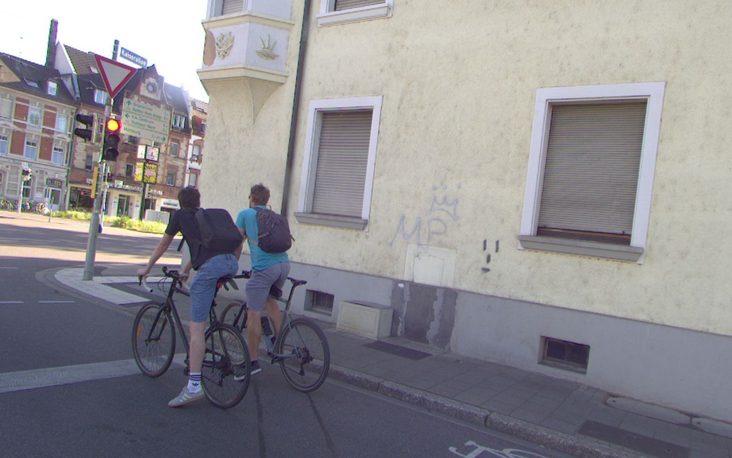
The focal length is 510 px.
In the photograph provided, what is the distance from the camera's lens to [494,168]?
23.1 ft

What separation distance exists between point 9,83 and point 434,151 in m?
58.5

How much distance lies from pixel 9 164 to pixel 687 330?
6092 cm

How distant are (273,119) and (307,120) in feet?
2.72

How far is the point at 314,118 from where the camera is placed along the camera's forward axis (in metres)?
8.98

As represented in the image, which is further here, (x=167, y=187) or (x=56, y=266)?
(x=167, y=187)

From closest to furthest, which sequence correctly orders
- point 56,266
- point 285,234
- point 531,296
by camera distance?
point 285,234, point 531,296, point 56,266

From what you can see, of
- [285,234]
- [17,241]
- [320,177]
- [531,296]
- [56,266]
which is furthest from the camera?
[17,241]

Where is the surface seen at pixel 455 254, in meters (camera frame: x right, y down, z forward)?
(1.30, 0.34, 7.26)

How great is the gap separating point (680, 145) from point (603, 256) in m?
1.50

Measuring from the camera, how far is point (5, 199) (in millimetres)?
52213

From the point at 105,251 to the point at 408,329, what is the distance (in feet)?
46.4

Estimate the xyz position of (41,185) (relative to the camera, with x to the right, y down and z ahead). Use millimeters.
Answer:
(-33183, -4244, 54844)

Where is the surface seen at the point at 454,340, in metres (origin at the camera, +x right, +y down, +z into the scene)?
(1.25, 1.51, 7.06)

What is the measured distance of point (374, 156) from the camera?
8.16m

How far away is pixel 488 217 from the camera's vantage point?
7.02 m

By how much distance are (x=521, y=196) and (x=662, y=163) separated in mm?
1719

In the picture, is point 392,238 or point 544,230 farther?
point 392,238

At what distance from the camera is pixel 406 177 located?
7840 millimetres

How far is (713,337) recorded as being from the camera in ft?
17.5

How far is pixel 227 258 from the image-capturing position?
4413 mm

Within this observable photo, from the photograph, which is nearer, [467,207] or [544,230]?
[544,230]

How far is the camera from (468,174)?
23.8 ft
